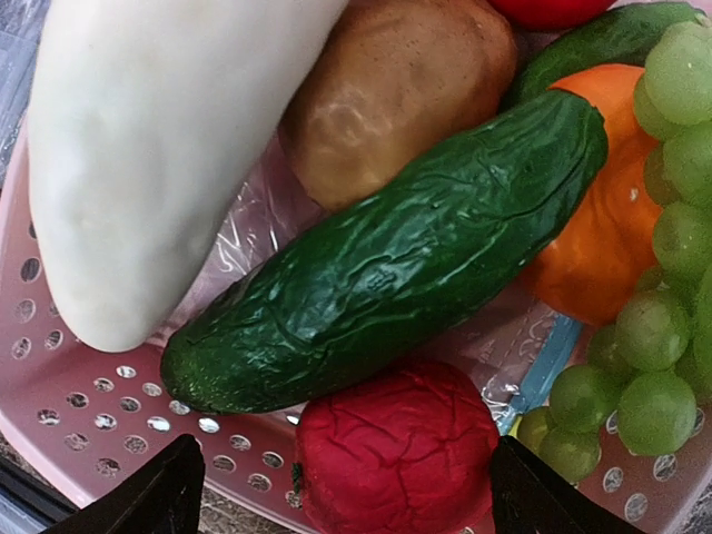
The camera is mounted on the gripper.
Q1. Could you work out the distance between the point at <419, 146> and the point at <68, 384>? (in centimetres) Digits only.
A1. 15

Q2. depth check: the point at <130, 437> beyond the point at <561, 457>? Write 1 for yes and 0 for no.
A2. 1

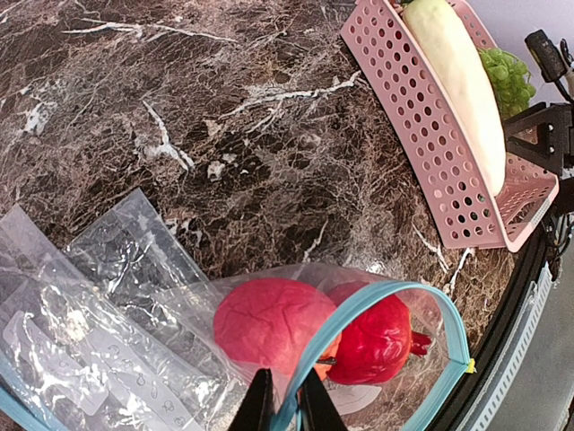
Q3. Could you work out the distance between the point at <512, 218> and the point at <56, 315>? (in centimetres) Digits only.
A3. 42

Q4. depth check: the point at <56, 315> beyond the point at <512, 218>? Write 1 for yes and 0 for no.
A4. 0

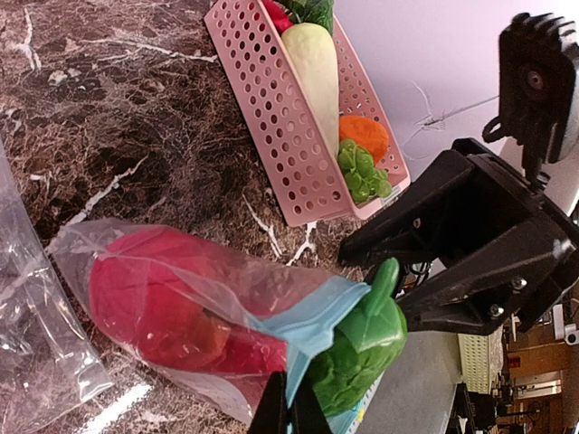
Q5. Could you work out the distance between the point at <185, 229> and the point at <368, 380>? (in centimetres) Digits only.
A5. 18

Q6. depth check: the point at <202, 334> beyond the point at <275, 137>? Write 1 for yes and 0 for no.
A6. 0

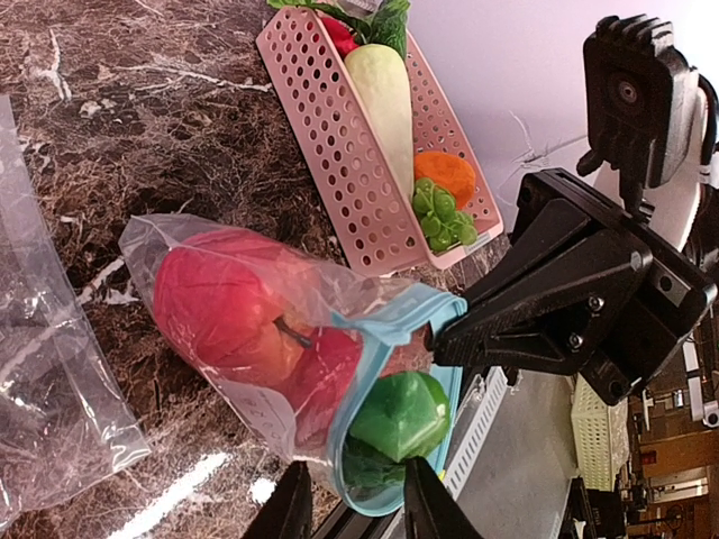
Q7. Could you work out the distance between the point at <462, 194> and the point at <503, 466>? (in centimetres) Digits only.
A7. 35

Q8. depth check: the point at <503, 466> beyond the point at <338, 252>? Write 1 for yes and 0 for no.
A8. 1

